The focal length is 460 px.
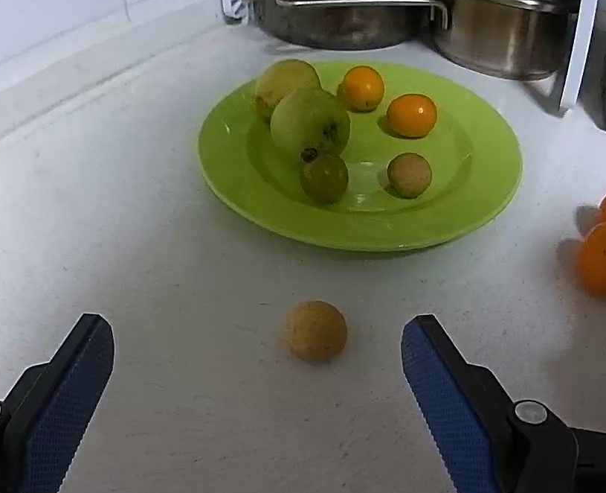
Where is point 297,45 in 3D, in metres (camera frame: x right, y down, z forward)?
(-0.004, -0.215, 0.458)

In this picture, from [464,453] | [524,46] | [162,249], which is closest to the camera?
[464,453]

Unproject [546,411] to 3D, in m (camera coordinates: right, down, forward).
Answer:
(0.047, 0.032, 0.075)

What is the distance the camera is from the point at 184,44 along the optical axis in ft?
1.554

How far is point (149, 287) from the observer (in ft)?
0.767

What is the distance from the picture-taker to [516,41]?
0.369 meters

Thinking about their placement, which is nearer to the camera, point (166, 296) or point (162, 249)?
point (166, 296)

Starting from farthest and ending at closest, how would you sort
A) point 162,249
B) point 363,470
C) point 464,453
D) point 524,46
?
point 524,46
point 162,249
point 363,470
point 464,453

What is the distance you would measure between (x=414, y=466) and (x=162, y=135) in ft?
0.947

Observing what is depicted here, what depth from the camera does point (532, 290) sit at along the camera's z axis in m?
0.226

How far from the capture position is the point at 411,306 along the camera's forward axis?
0.734 ft

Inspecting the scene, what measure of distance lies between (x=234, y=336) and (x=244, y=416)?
0.042 meters

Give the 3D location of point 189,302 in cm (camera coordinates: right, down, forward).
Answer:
(-5.7, 2.9, 22.8)

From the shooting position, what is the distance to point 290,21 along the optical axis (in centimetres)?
43.4

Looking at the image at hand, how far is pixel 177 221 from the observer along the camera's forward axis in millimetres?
270

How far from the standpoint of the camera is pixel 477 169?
281 mm

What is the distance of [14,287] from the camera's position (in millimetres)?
232

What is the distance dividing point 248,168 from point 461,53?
0.269 metres

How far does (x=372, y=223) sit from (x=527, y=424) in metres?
0.178

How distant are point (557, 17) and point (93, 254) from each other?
0.440 m

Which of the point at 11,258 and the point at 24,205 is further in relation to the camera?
the point at 24,205

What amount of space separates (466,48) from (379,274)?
287 mm

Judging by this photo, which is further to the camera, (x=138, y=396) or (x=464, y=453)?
(x=138, y=396)
